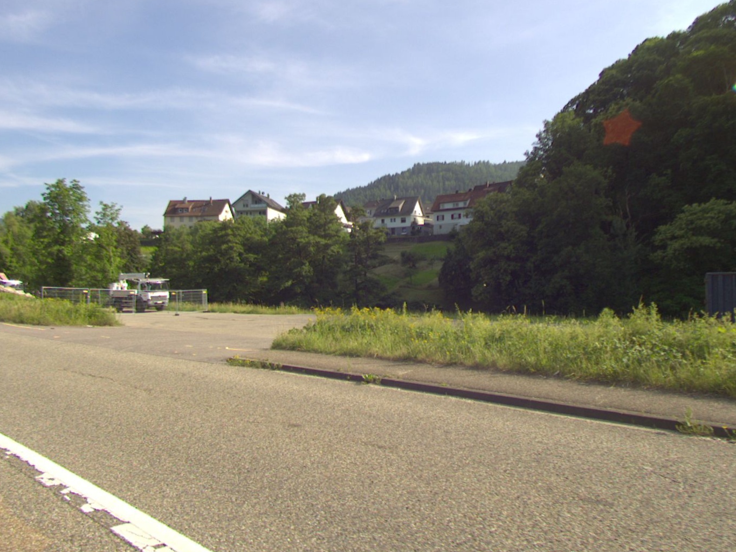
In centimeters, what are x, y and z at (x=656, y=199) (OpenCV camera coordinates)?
(3732, -963, 6875)

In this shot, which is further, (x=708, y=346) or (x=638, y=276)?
(x=638, y=276)

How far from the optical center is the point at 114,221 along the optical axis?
206 ft

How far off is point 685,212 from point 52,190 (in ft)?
246

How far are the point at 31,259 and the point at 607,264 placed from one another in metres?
70.5

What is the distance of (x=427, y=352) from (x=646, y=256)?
73.8 m

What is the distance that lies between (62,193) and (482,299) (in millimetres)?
56067

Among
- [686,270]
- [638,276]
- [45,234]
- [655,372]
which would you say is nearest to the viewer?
[655,372]

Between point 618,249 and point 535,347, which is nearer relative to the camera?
point 535,347

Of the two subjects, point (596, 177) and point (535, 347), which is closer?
point (535, 347)

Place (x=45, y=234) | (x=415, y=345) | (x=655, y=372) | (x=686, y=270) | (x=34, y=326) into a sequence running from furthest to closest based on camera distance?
(x=45, y=234)
(x=686, y=270)
(x=34, y=326)
(x=415, y=345)
(x=655, y=372)

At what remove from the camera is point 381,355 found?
954 cm

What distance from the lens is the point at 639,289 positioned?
66214 millimetres

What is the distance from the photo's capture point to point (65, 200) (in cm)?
6406

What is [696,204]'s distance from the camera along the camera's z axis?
6920 cm

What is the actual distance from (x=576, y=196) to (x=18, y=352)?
2708 inches

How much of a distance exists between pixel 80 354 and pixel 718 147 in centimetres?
7794

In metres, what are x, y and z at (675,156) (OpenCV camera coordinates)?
(42.46, -16.08, 73.45)

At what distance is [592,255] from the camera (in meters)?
67.2

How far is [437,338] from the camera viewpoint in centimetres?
892

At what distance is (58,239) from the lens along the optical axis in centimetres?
6614

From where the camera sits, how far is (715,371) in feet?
20.5

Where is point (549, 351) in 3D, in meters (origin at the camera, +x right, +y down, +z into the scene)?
(2.69, 1.08, 7.89)
